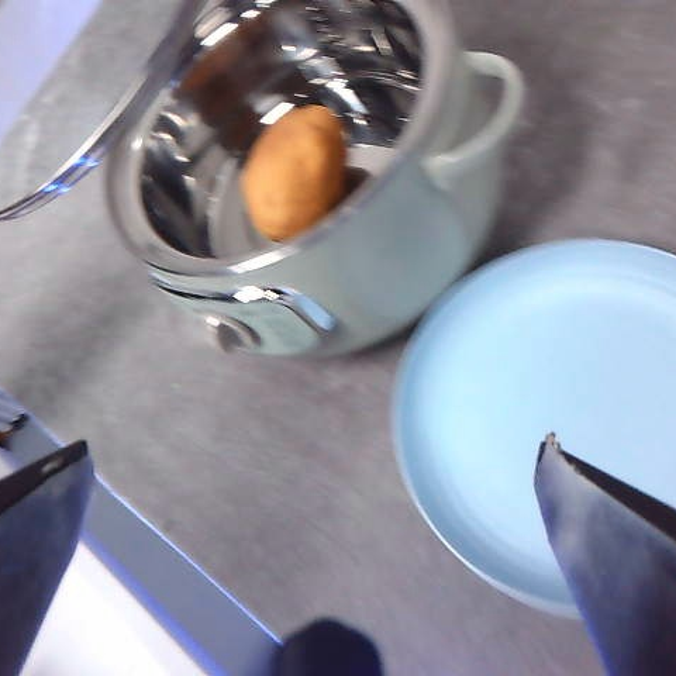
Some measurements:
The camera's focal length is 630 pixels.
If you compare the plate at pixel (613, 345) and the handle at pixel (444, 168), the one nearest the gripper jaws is the handle.
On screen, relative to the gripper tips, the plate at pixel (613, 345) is higher.
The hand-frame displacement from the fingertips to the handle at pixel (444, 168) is 65 mm to the right, 35 mm up and 216 mm forward.
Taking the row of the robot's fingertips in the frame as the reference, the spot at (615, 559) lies below it.
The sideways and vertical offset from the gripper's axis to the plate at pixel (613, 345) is 169 mm to the right and 64 mm down.
